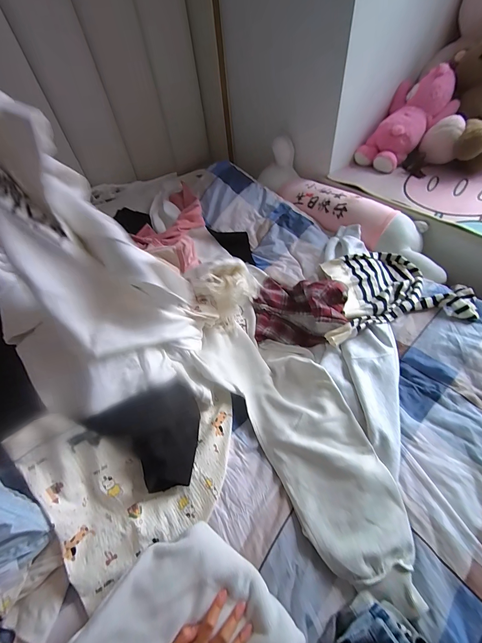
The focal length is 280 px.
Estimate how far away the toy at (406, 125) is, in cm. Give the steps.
Opposite edges: (357, 164), (454, 72)
Physical span ≈ 45.9 cm
Span in pixels = √((454 − 357)² + (164 − 72)²) = 134 px
Distance = focal length × physical span ÷ span in pixels = 280 × 45.9 ÷ 134 = 95.9 cm
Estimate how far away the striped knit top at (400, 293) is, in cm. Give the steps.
Opposite edges: (324, 336), (477, 308)
Physical span ≈ 40.3 cm
Span in pixels = √((477 − 324)² + (336 − 308)²) = 156 px
Distance = focal length × physical span ÷ span in pixels = 280 × 40.3 ÷ 156 = 72.3 cm
